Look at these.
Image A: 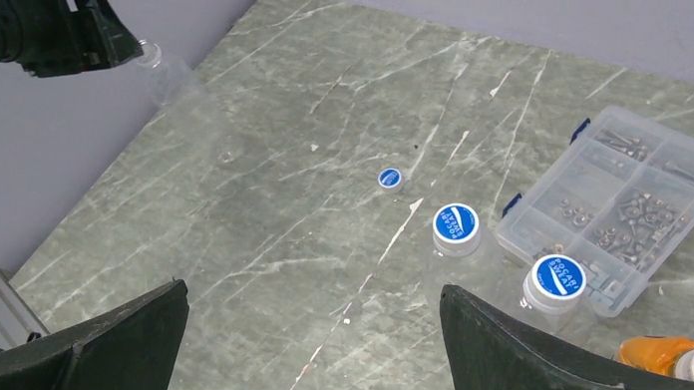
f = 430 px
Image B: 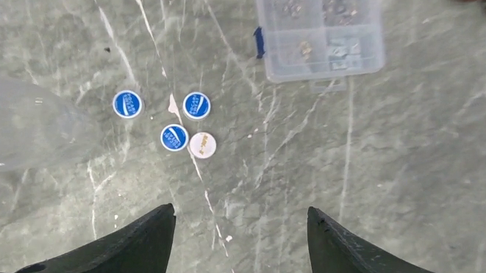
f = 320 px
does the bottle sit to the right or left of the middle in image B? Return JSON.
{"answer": "left"}
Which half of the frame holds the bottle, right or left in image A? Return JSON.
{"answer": "right"}
